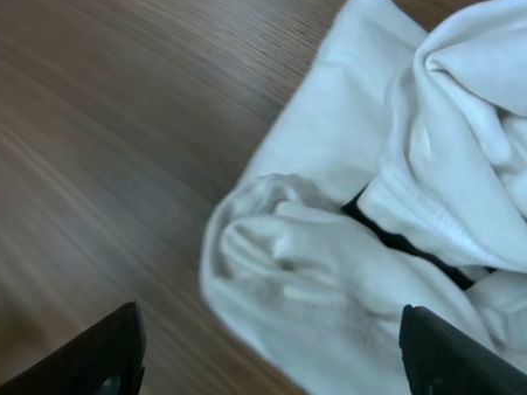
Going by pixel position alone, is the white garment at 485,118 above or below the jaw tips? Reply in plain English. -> In the 2D image, the white garment at 485,118 is above the jaw tips.
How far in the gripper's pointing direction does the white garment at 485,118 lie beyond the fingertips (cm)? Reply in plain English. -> In the pointing direction, the distance still to close between the jaws and the white garment at 485,118 is 8.1 centimeters.
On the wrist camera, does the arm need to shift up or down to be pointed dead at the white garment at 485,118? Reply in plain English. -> The gripper, to aim squarely at the white garment at 485,118, must move in the image up.
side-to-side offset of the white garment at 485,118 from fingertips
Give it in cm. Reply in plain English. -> Lining my fingers up with the white garment at 485,118 takes a sideways move of 8.4 centimeters right.
